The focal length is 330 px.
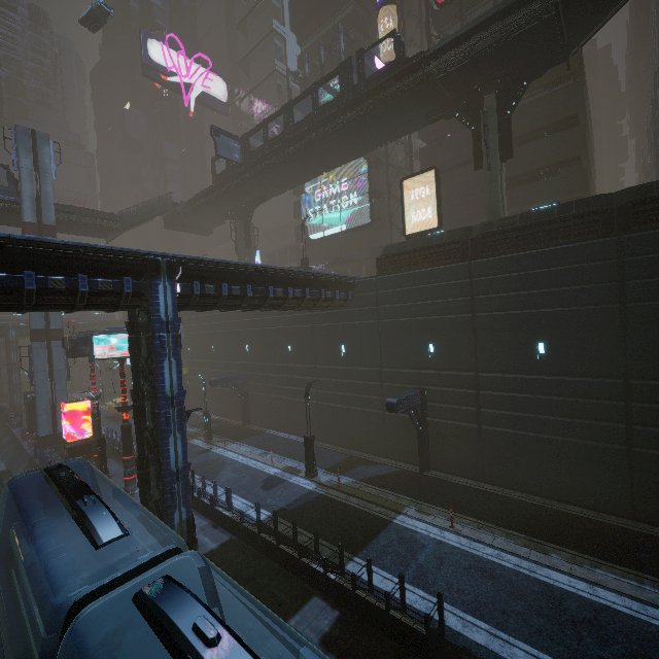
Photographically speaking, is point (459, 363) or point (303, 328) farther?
point (303, 328)

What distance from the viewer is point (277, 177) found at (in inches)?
1224

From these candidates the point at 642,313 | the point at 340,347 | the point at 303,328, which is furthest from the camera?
the point at 303,328

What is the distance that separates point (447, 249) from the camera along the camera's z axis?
1900 centimetres

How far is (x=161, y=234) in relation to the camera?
68750 millimetres

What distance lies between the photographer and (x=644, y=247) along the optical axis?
1316cm

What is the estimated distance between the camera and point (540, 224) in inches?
623

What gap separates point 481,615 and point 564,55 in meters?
25.5

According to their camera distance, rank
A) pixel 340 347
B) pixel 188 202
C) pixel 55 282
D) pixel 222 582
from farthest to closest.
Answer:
1. pixel 188 202
2. pixel 340 347
3. pixel 222 582
4. pixel 55 282

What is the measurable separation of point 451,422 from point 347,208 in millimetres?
25422

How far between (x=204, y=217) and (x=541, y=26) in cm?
3556

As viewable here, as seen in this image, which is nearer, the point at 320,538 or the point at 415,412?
the point at 320,538

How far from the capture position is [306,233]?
40.2m

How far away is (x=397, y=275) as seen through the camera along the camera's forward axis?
2039 cm

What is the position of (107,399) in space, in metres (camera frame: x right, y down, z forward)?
(-33.38, 10.45, 49.56)

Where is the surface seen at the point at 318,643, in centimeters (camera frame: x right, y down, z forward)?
(-31, 891, 937)

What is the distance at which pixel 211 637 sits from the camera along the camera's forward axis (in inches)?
160

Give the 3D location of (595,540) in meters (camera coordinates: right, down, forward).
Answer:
(10.37, 8.20, 12.84)

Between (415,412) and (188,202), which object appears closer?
(415,412)

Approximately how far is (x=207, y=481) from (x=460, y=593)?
14921 millimetres

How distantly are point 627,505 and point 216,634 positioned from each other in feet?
57.9

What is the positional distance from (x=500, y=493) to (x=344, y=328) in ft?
43.0

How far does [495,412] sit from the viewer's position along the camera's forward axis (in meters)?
17.1
